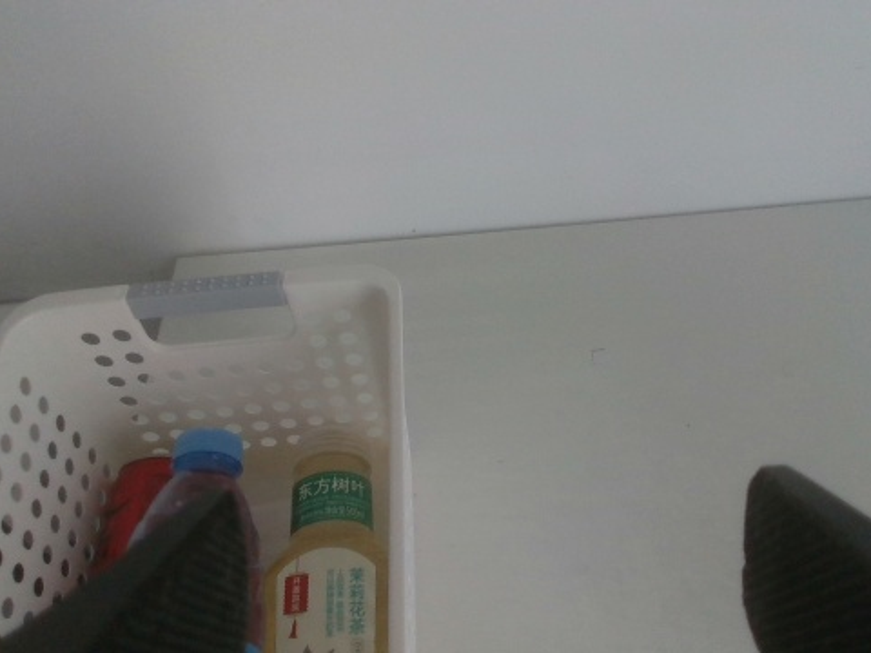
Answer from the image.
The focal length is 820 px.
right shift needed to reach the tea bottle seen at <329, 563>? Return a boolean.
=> False
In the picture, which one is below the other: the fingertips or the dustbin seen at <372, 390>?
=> The fingertips
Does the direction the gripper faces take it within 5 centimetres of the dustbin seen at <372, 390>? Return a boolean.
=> False
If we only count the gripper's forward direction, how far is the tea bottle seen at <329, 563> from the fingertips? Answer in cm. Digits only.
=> 19.8
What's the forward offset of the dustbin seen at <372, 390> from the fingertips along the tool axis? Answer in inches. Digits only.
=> 11.0
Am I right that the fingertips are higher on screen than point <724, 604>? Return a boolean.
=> True
